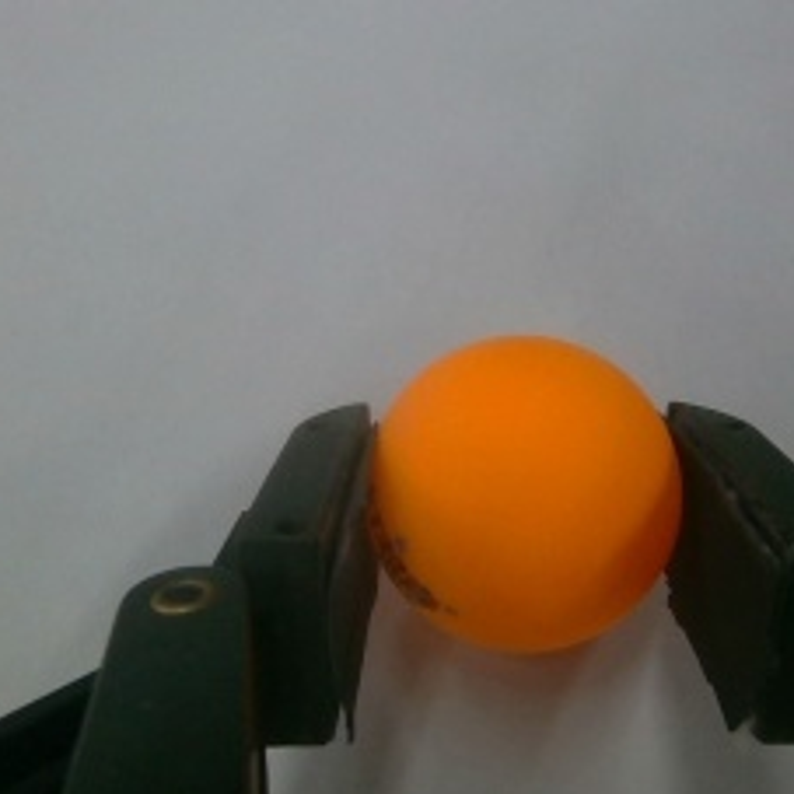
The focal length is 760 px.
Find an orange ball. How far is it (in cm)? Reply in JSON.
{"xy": [522, 463], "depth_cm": 7.2}
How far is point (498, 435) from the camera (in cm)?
7.3
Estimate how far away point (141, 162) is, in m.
0.16
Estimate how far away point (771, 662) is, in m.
0.07
